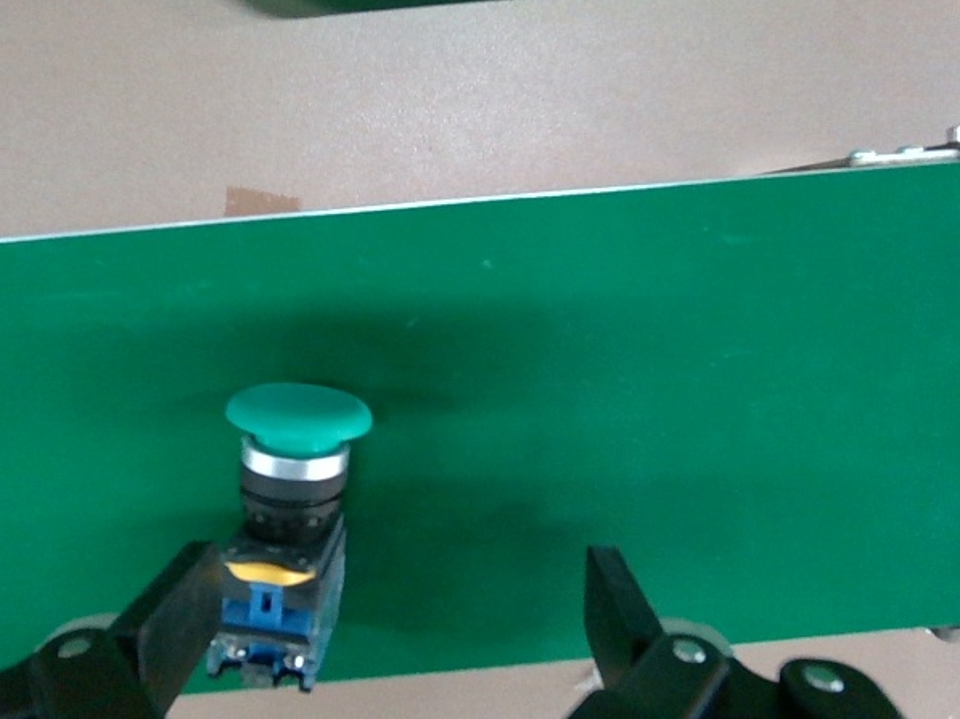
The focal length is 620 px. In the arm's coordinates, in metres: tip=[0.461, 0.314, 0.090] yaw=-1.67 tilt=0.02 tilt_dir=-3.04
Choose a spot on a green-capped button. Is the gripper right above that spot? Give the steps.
Green-capped button: pixel (293, 420)
Where the gripper would land: (413, 516)
Gap right in the picture ≈ -0.032 m
Gap up in the picture ≈ 0.035 m
Picture right, in the arm's axes = (cos(yaw), sin(yaw)) = (cos(-1.67), sin(-1.67)) = (-0.099, -0.995)
Picture up, in the arm's axes = (-sin(yaw), cos(yaw)) = (0.995, -0.099)
Move = gap right × picture right + gap up × picture up = -0.032 × (-0.099, -0.995) + 0.035 × (0.995, -0.099) = (0.038, 0.028) m
Target = tip + move = (0.461, 0.314) + (0.038, 0.028) = (0.499, 0.342) m
Distance to move = √(0.038² + 0.028²) = 0.047 m
Lined up (within 0.02 m)? 0.047 ≥ 0.02, so no
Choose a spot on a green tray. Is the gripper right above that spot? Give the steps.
Green tray: pixel (693, 377)
Where the gripper would land: (413, 516)
Gap right in the picture ≈ 0.085 m
Gap up in the picture ≈ 0.043 m
Picture right, in the arm's axes = (cos(yaw), sin(yaw)) = (cos(-1.67), sin(-1.67)) = (-0.099, -0.995)
Picture up, in the arm's axes = (-sin(yaw), cos(yaw)) = (0.995, -0.099)
Move = gap right × picture right + gap up × picture up = 0.085 × (-0.099, -0.995) + 0.043 × (0.995, -0.099) = (0.034, -0.089) m
Target = tip + move = (0.461, 0.314) + (0.034, -0.089) = (0.495, 0.225) m
Distance to move = √(0.034² + (-0.089)²) = 0.095 m
Lined up (within 0.02 m)? 0.095 ≥ 0.02, so no
